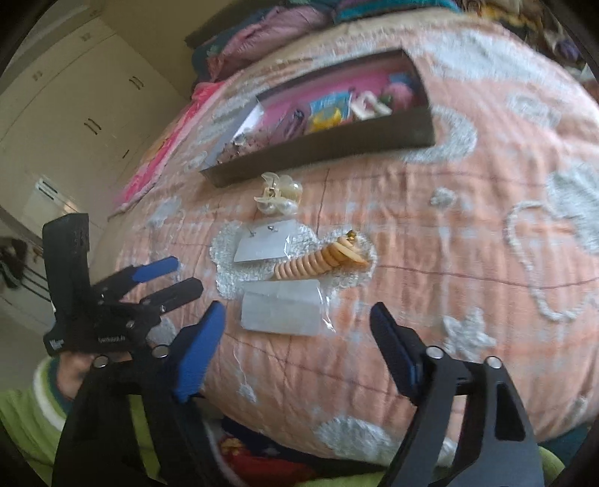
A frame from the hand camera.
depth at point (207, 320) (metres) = 0.091
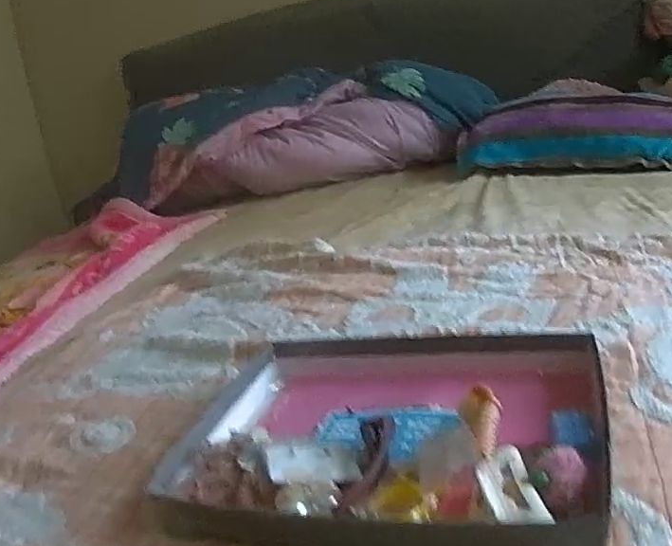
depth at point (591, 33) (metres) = 1.827
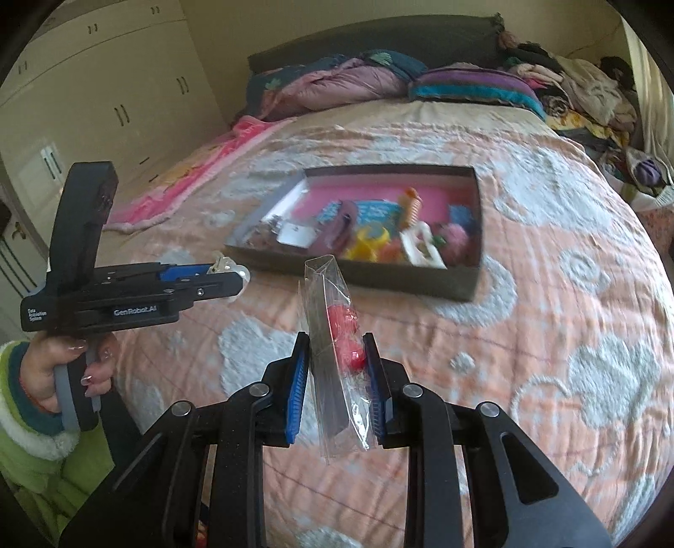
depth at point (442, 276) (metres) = 0.209
